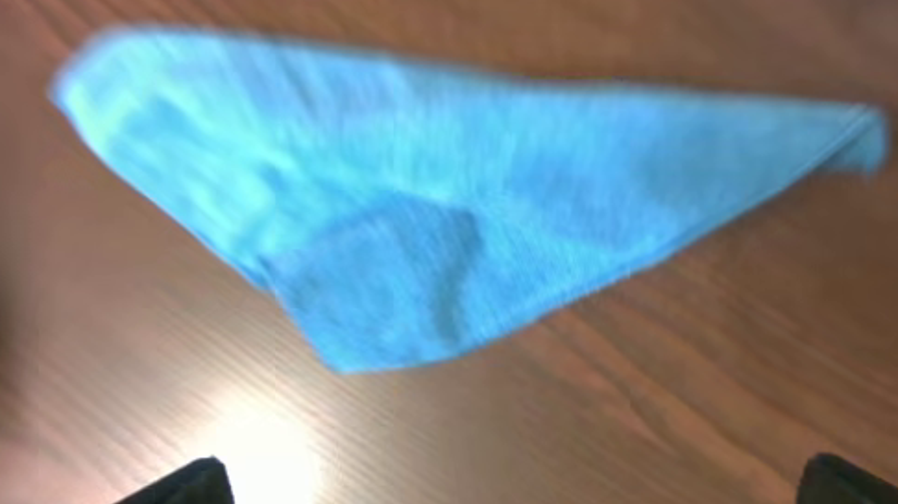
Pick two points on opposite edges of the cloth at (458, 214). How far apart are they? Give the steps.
Real span ≈ 15.3 cm
Edges: (442, 359), (474, 71)
Span in pixels = √((474 - 442)² + (359 - 71)²) = 290 px
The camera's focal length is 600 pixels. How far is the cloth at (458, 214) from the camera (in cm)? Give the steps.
Depth = focal length × real span / span in pixels = 600 × 15.3 / 290 = 31.7 cm
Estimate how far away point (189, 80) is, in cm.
32.7
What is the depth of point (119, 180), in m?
0.329
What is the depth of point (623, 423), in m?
0.301
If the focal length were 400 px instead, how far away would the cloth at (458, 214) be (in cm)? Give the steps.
Depth = focal length × real span / span in pixels = 400 × 15.3 / 290 = 21.1 cm
